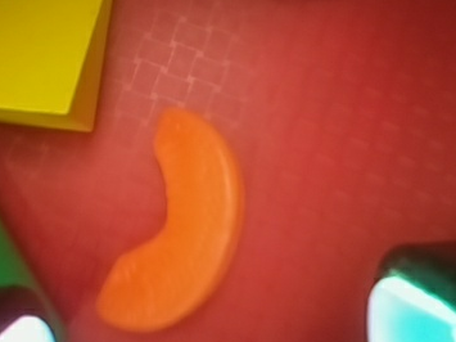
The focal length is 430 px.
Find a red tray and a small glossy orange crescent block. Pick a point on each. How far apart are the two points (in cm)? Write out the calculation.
Red tray: at (429, 95), depth ≈ 13.2 cm
Small glossy orange crescent block: at (158, 282), depth ≈ 11.0 cm
Gap across the image ≈ 9.7 cm
Depth gap = 13.2 − 11.0 = 2.2 cm
Distance = √(gap across the image² + depth gap²) = √(9.7² + 2.2²) = 9.9 cm
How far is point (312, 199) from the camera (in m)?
0.125
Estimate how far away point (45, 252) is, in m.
0.117
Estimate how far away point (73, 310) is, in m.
0.116
